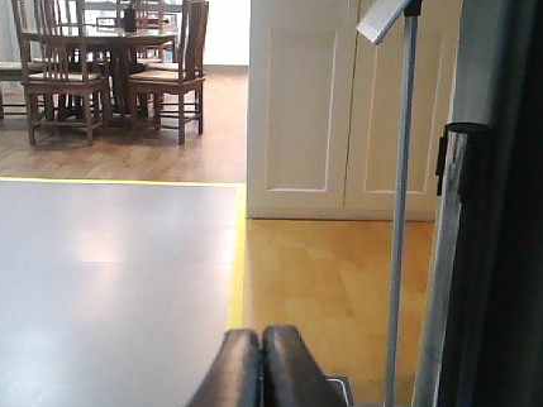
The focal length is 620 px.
Input: please estimate depth for pixel (127,311)
Output: Maybe 1.90 m.
Input: How do pixel (109,321) and pixel (284,272) compare, which is closer to the camera?
Output: Looks like pixel (109,321).
Input: camera to pixel (143,340) distance pls
Output: Maybe 1.76 m.
